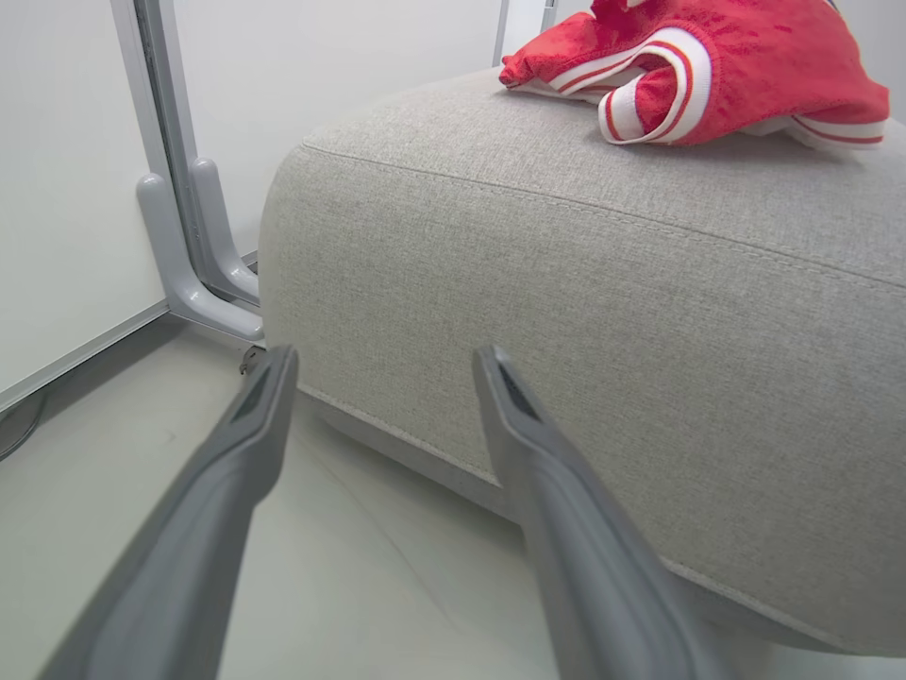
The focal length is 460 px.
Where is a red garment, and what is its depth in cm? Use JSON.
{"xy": [698, 69], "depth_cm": 23.9}
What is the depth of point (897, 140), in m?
0.301
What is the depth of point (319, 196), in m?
0.338
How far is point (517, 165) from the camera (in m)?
0.283
